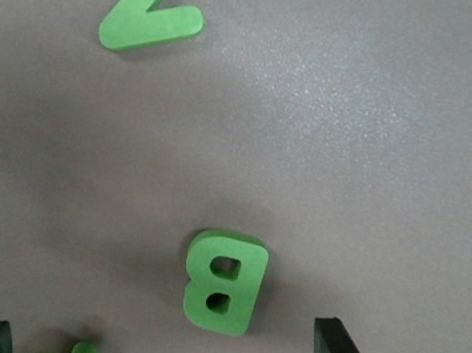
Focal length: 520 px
From this photo, how wide is the small green letter at 226,260? That'd be about 0.9 inches.
Determine the length of the small green letter at 226,260. Around 1.3 inches, longest side.
